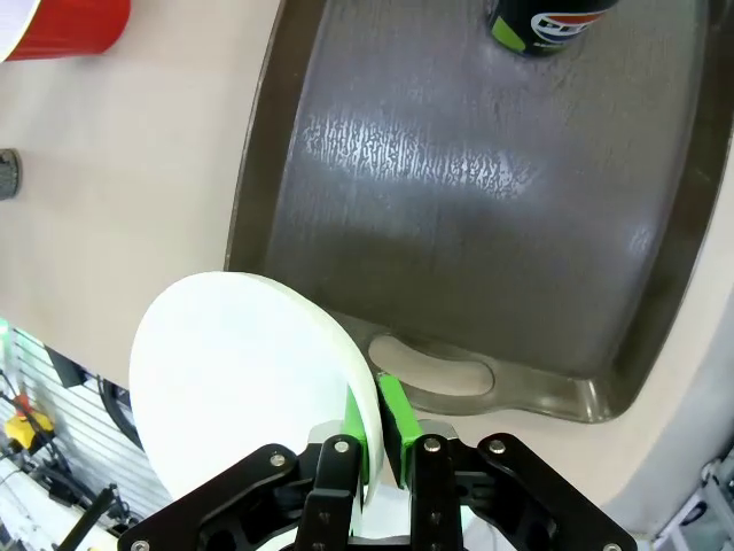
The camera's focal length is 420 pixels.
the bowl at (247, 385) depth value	157 mm
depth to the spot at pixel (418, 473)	93 mm
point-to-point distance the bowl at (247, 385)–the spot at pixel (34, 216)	323 mm
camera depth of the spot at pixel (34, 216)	302 mm
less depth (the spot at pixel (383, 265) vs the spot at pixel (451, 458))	the spot at pixel (451, 458)
